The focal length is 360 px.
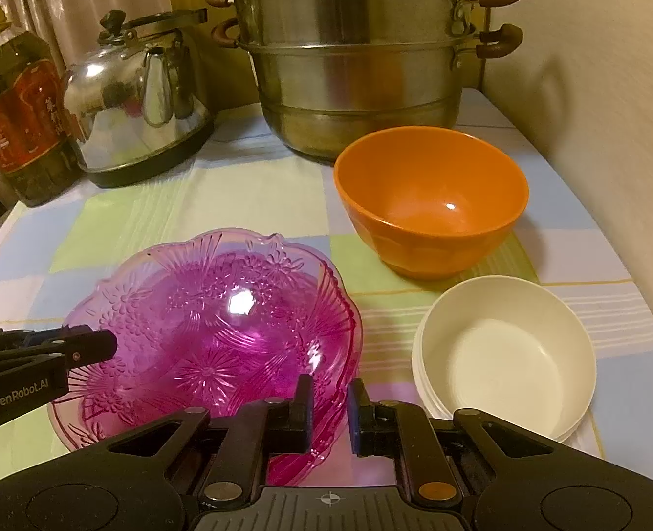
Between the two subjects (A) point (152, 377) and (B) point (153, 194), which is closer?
(A) point (152, 377)

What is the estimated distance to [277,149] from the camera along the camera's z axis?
0.462m

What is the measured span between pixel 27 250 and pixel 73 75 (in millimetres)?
255

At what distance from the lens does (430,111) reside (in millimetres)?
361

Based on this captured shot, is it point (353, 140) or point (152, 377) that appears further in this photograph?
point (353, 140)

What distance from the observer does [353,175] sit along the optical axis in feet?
0.964

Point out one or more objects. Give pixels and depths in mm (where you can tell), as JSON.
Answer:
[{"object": "steel kettle", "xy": [134, 106], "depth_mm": 393}, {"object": "oil bottle", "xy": [18, 111]}]

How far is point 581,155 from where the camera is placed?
1.134 ft

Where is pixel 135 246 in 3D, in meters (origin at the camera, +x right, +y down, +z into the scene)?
(-0.214, -0.025, 0.369)

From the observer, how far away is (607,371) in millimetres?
213

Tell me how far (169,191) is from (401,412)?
1.415ft

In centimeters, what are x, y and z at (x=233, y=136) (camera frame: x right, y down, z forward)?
(-13.7, -19.4, 50.7)

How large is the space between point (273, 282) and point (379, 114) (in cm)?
23.5

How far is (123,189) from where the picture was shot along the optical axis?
17.86 inches

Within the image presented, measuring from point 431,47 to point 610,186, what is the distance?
0.240m

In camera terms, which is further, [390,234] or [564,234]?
[564,234]

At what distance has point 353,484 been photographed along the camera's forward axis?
0.191 meters

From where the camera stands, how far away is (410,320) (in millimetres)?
268
